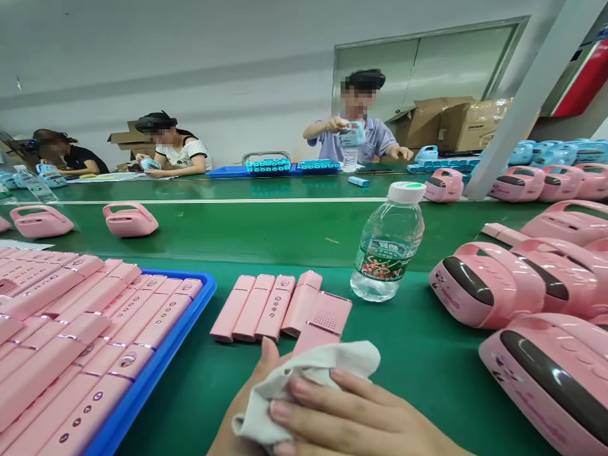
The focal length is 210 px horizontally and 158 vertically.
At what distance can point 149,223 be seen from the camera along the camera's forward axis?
0.506 metres

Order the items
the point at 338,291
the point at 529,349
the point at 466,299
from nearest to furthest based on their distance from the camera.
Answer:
1. the point at 529,349
2. the point at 466,299
3. the point at 338,291

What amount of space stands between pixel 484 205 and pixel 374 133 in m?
0.878

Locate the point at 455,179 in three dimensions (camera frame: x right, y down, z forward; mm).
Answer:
(415, -183, 676)

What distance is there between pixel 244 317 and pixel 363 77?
4.256 feet

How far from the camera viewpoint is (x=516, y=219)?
0.787 m

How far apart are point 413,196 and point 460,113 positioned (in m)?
2.741

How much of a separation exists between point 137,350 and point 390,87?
3697mm

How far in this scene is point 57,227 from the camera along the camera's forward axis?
50.9cm

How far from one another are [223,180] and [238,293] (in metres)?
1.065

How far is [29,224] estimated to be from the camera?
0.468 m

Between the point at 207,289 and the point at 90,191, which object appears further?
the point at 90,191

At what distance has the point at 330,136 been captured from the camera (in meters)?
1.284

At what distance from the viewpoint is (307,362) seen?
0.512ft

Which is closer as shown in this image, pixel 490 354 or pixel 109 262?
pixel 490 354

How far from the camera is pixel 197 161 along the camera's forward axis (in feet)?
4.185

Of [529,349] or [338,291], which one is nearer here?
[529,349]

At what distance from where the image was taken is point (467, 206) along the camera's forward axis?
0.782m

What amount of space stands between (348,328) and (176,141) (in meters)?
1.570

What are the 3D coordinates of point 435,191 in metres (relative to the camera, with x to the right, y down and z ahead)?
(0.384, -0.146, 0.713)

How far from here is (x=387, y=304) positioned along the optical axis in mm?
343

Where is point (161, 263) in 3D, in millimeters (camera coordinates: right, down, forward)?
(-307, 100, 418)

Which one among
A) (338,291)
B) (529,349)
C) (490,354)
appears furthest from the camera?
(338,291)
